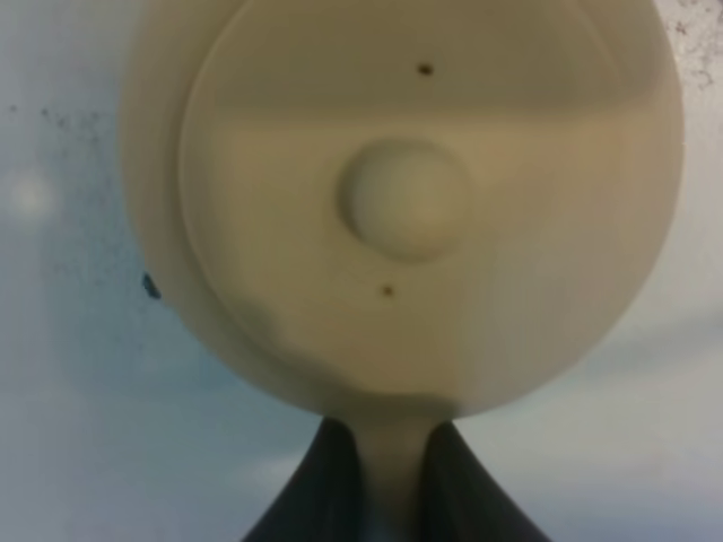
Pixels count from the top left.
Q1. From where this photo was taken, how far away is the point at (97, 417), in millimetres?
A1. 142

